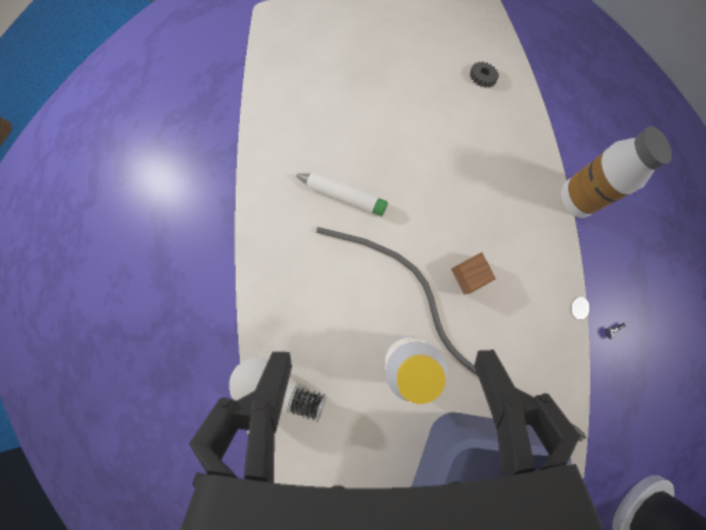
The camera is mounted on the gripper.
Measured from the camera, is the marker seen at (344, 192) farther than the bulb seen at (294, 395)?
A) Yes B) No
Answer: A)
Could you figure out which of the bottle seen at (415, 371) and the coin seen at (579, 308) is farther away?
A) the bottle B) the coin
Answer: B)
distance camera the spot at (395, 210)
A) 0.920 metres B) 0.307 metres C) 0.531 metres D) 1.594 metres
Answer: B)
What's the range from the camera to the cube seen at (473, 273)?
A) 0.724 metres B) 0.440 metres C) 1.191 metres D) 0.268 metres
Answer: D)
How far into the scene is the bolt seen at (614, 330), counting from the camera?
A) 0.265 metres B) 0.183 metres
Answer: A)
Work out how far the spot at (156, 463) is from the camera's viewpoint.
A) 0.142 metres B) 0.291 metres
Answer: B)
